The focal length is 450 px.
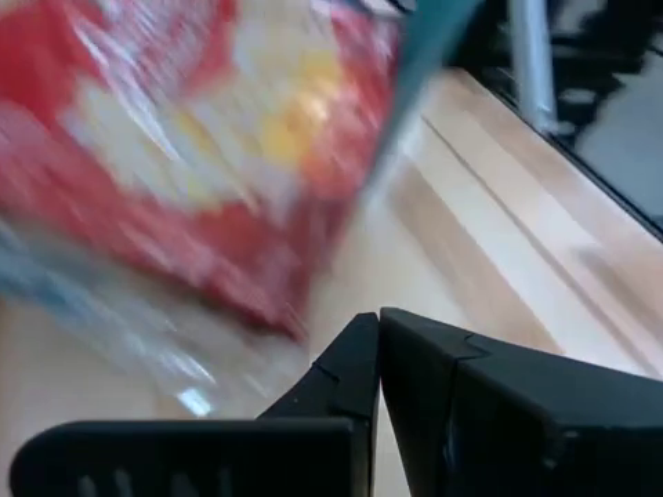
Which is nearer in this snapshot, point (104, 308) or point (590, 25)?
point (104, 308)

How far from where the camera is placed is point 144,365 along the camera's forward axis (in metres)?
0.149

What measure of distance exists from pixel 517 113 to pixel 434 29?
222mm

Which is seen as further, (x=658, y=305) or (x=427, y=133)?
(x=427, y=133)

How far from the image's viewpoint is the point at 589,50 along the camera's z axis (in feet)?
1.679

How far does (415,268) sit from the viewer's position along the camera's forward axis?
0.713 ft

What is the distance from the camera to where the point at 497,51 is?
41.2cm

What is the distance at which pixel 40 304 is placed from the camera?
6.14 inches

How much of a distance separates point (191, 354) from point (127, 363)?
20 millimetres

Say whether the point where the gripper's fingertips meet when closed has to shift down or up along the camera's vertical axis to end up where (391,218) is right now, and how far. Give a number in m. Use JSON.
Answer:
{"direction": "up", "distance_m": 0.036}

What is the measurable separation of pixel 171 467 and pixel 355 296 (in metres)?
0.162

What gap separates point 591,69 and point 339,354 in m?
0.580

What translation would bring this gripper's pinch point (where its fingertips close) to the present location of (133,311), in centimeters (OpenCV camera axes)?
(-8.2, 0.2, 5.2)

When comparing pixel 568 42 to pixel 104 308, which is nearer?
pixel 104 308

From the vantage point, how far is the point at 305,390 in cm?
6.8

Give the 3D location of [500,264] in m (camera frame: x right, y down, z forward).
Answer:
(0.088, 0.008, 0.232)

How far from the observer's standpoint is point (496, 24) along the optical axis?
40.3 cm

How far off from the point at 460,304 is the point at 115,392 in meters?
0.146

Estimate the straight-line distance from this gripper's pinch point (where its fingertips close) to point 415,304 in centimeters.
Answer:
9.6

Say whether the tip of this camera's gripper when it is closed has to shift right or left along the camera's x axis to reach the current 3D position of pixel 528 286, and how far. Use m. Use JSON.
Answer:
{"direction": "right", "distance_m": 0.088}

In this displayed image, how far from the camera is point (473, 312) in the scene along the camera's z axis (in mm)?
204

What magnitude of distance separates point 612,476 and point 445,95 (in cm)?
36.6

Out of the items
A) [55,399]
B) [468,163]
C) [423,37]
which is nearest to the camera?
[55,399]

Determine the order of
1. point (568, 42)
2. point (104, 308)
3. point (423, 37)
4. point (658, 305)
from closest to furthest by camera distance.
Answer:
point (104, 308)
point (423, 37)
point (658, 305)
point (568, 42)

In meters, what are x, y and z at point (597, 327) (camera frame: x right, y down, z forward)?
(0.129, 0.038, 0.214)

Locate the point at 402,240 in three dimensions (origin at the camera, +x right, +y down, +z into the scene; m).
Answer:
(0.036, -0.004, 0.229)

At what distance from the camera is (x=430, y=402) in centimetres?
6.3
